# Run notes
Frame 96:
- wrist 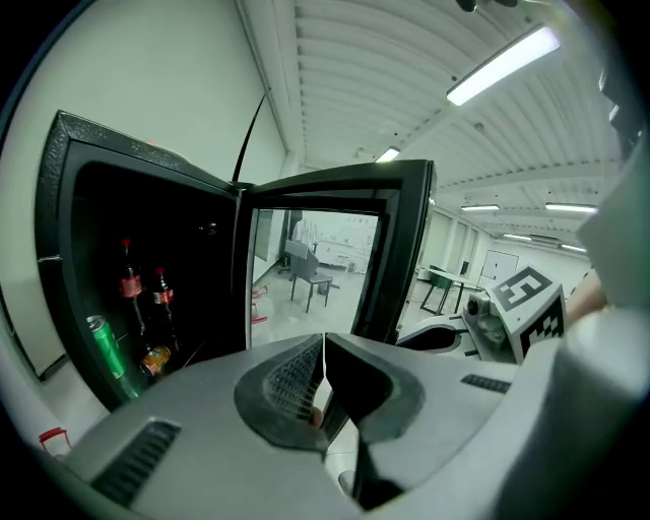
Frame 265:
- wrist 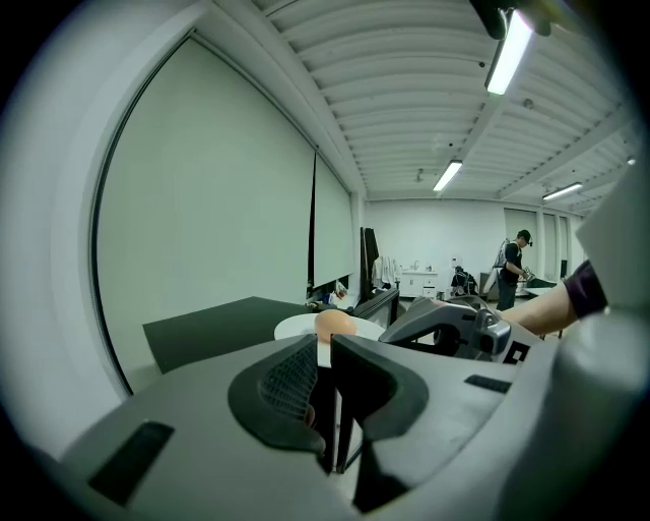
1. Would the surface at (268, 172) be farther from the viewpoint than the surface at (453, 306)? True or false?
true
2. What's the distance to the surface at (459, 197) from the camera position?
10.3 ft
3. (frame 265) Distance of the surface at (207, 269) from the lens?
2.2 ft
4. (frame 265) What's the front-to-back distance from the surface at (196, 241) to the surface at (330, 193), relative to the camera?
5.3 ft
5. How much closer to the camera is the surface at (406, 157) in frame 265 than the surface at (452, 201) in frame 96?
5.5 ft
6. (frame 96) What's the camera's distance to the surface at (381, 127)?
6.5 ft
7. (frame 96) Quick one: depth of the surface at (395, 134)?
6.8 ft
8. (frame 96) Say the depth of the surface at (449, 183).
10.1 ft
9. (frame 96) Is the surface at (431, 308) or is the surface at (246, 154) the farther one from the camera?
the surface at (431, 308)
